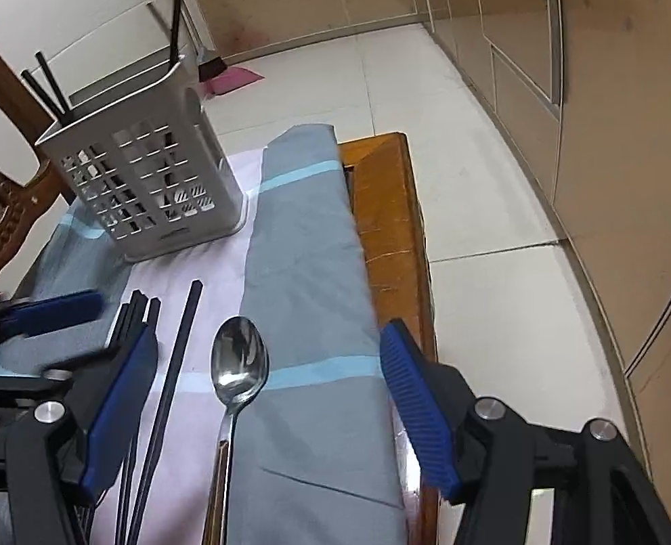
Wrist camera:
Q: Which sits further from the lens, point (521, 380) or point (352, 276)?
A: point (521, 380)
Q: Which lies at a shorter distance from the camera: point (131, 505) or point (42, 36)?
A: point (131, 505)
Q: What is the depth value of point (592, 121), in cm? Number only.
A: 53.2
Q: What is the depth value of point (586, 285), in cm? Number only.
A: 72.1
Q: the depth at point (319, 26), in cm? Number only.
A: 196.6
